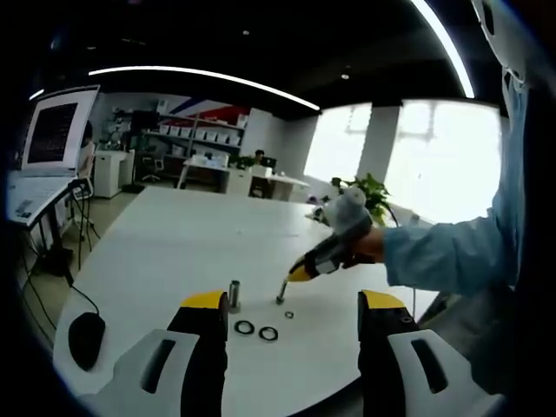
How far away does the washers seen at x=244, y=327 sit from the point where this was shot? Around 10.7 inches.
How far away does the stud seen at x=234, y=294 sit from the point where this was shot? Around 11.6 inches.
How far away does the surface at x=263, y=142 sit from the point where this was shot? Around 221.4 inches.
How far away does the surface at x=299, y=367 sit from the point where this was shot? Around 8.3 inches.
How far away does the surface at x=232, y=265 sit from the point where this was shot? Around 17.8 inches.
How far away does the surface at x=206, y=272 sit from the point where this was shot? Around 15.3 inches.
